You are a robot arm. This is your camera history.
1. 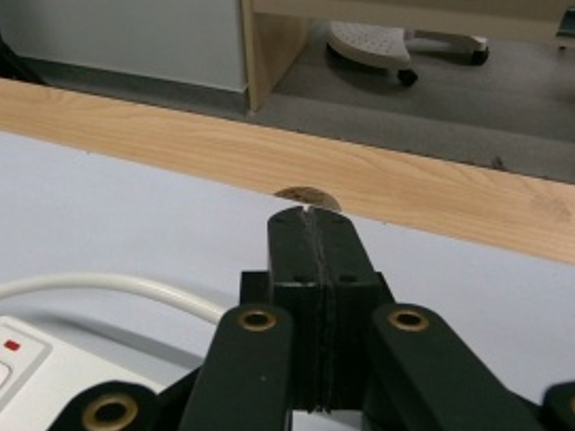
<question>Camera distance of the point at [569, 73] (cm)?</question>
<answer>179.3 centimetres.</answer>
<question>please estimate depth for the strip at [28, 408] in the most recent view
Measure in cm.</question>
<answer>15.5 centimetres.</answer>
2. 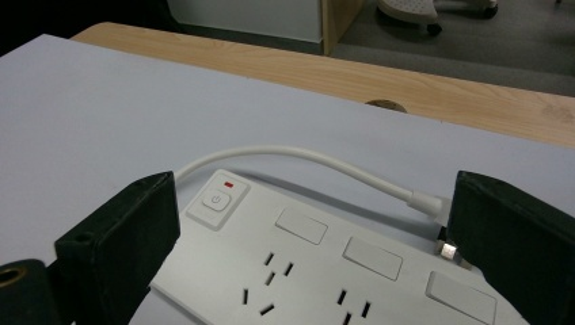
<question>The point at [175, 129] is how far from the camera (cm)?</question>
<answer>28.8 centimetres.</answer>
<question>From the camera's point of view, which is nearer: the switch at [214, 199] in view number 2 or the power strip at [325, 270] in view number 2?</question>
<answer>The power strip.</answer>
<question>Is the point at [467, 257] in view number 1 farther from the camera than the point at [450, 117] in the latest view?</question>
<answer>No.</answer>
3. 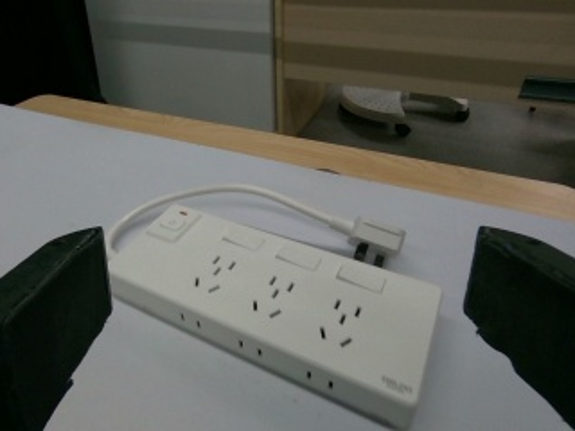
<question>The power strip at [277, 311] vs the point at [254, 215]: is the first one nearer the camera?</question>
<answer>Yes.</answer>
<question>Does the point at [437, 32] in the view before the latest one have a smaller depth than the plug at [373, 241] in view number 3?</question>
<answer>No.</answer>
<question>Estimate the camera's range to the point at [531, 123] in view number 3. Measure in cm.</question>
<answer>199.2 centimetres.</answer>
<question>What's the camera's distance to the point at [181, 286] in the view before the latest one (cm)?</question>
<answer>16.2 centimetres.</answer>
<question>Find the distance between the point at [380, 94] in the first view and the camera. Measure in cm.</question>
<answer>167.3 centimetres.</answer>
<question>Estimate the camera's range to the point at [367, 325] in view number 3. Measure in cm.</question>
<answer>23.0 centimetres.</answer>
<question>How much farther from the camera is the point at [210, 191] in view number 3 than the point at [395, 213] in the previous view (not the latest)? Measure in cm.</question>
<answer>12.3 centimetres.</answer>
